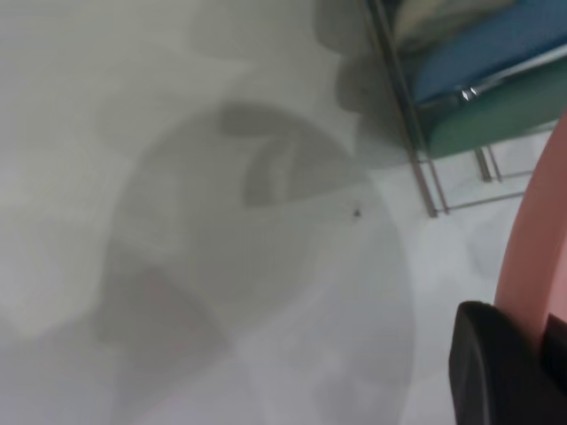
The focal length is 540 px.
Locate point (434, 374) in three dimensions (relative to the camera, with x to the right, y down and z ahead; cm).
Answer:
(9.4, 10.2, 35.4)

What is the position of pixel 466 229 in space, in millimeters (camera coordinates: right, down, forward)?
(131, 8, 404)

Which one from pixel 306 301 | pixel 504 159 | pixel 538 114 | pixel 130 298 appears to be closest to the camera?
pixel 130 298

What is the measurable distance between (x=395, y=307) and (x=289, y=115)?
0.136m

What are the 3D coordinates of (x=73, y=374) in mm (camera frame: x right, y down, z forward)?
(-80, 58, 203)

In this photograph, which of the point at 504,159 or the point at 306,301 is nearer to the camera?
the point at 306,301

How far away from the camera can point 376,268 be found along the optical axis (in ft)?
1.080

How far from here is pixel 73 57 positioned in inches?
8.53

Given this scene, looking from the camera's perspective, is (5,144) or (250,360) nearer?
(5,144)

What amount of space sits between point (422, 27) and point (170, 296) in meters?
0.197

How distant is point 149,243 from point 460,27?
187 mm

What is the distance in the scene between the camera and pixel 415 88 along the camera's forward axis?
0.314 meters

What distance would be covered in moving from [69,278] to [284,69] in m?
0.161

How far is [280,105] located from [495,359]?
21.5cm

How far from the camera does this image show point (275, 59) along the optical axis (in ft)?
0.964

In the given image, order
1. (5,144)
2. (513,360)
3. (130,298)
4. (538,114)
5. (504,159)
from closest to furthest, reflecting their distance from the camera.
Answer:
1. (513,360)
2. (5,144)
3. (130,298)
4. (538,114)
5. (504,159)

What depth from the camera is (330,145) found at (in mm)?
314

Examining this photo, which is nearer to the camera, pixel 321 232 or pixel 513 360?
pixel 513 360

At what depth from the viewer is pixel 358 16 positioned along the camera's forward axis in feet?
1.137

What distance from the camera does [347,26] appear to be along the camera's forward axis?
339mm

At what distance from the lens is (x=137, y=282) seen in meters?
0.224

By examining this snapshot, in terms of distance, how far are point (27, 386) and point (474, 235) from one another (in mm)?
321

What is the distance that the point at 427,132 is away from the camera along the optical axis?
334mm
